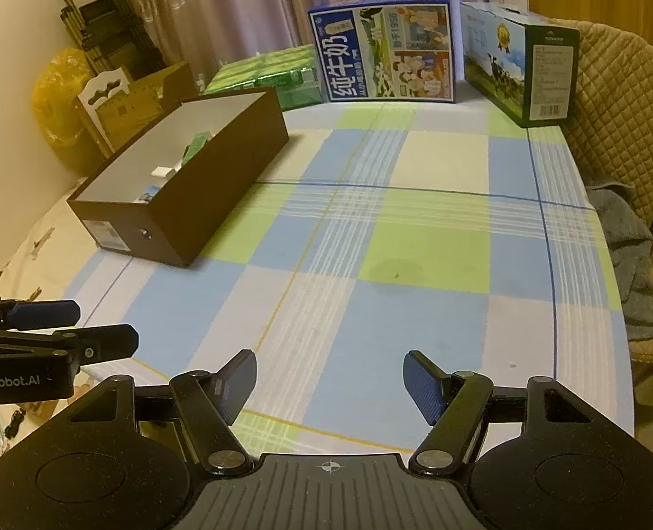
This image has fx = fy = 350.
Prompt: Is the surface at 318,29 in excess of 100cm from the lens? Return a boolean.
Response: false

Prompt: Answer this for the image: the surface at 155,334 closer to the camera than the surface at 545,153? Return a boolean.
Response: true

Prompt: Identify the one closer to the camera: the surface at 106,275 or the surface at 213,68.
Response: the surface at 106,275

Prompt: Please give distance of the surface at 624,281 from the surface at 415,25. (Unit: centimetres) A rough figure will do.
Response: 69cm

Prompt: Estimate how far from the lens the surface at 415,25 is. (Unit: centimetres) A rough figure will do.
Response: 54cm

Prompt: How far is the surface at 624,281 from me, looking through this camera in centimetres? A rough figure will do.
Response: 58cm

